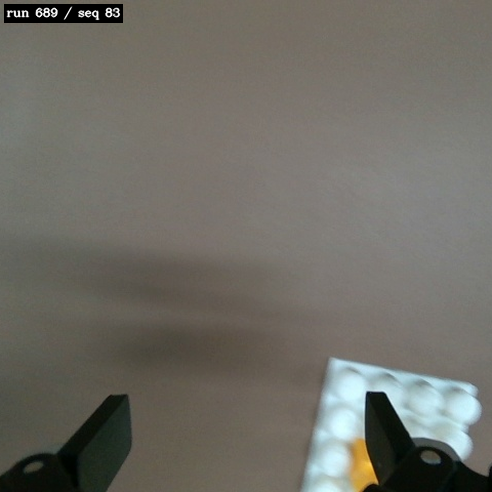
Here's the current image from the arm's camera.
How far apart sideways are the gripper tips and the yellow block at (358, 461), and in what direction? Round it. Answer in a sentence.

The side offset from the fingertips to the yellow block at (358, 461) works out to 3 inches to the right.

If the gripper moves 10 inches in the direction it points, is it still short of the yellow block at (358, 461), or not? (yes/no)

no

